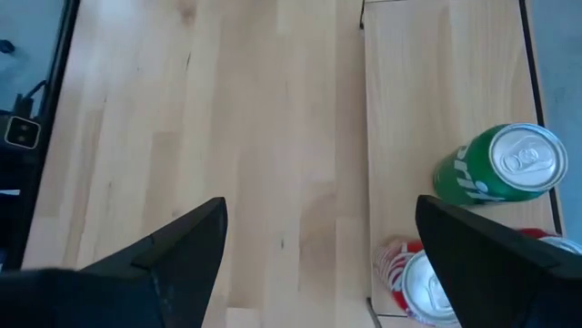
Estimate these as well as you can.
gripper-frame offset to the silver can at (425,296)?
right 3.5 inches, down 4.4 inches and forward 2.8 inches
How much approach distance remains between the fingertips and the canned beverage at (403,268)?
3.4 inches
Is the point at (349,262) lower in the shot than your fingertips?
yes
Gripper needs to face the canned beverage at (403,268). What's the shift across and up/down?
right 3.0 inches and down 3.9 inches
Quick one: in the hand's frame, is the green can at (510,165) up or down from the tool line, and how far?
down 1.0 inches
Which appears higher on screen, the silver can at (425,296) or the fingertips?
the fingertips
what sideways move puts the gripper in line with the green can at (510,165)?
right 6.3 inches
